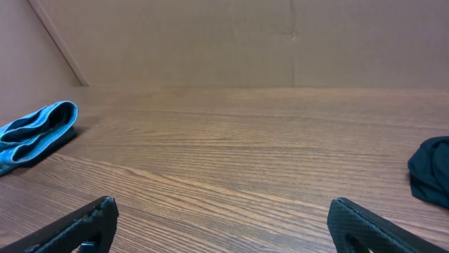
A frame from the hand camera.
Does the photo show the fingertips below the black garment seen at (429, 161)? Yes.
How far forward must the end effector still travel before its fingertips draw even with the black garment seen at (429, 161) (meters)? That'd be 0.168 m.
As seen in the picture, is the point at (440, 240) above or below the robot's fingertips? In the picture, the point at (440, 240) is below the robot's fingertips.
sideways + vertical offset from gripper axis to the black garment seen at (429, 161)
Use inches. Go 10.2 in to the right and 3.4 in down.
